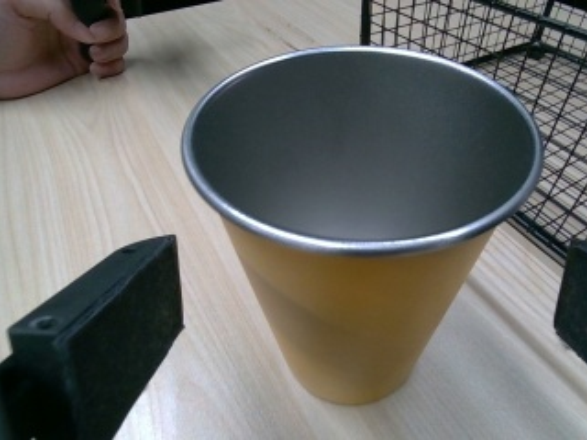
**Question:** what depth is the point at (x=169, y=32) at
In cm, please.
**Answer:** Roughly 43.6 centimetres.

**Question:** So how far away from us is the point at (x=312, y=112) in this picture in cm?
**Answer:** Roughly 13.8 centimetres.

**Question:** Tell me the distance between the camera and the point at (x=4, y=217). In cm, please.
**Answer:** Roughly 25.0 centimetres.

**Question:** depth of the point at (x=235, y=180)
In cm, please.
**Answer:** Roughly 12.6 centimetres.

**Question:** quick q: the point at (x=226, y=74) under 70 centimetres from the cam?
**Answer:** Yes.

